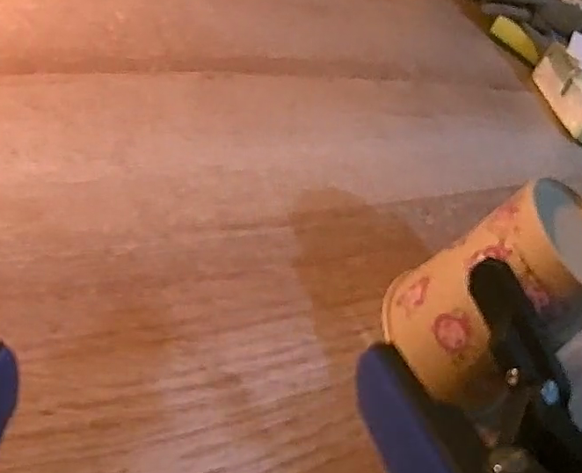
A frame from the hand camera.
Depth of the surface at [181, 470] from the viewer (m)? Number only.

0.153

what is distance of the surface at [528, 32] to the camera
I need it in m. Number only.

0.471

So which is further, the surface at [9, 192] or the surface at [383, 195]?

surface at [383, 195]

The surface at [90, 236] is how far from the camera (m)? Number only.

0.186

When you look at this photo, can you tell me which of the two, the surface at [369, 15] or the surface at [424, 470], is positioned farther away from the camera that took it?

surface at [369, 15]

